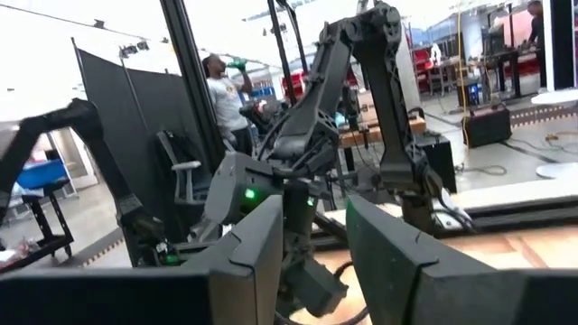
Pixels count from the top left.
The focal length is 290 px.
Is the point at <72, 166> nearer to the camera than the point at <233, 35>, or the other way round?
Answer: the point at <72, 166>
What is the distance between the camera and the point at <174, 207> (centimetres)?
Answer: 277 cm
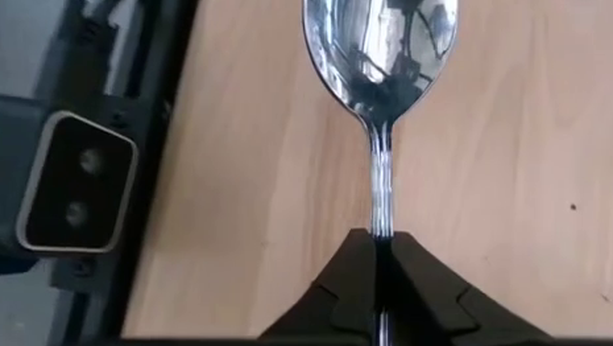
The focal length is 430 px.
Is the point at <405, 53> nearer to the camera than the point at <239, 230>, or the other way round?
Answer: the point at <405, 53>
What is the distance between the camera and the point at <100, 288> (centimetres)?
Answer: 16 cm
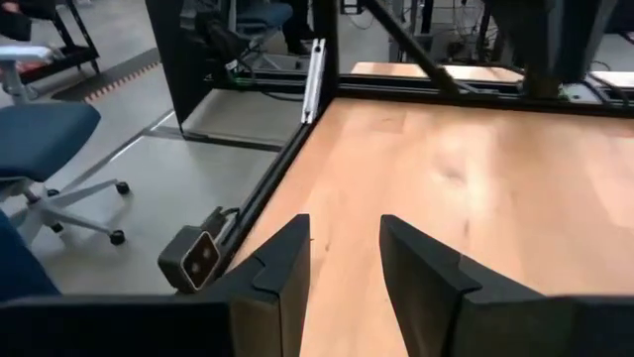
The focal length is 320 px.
Is the point at <130, 26> nearer to the camera than the point at <593, 209>, or the other way round?
Answer: the point at <593, 209>
What is the distance between the camera and the point at <602, 292> (centimetres)?
Answer: 28 cm
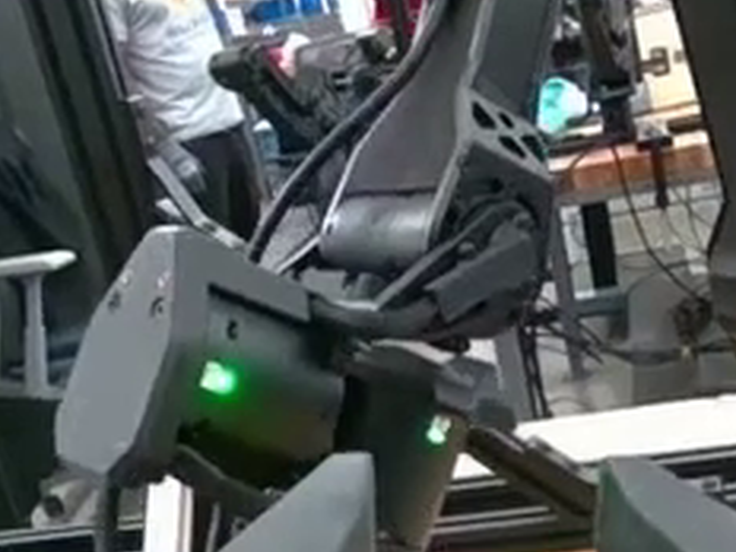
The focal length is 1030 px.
Is the point at <353, 337> nearer to the camera than the point at <610, 169>, or the other way round?
Answer: the point at <353, 337>
What is the distance between the camera and the point at <483, 544> (centimetres)?
Answer: 60 cm
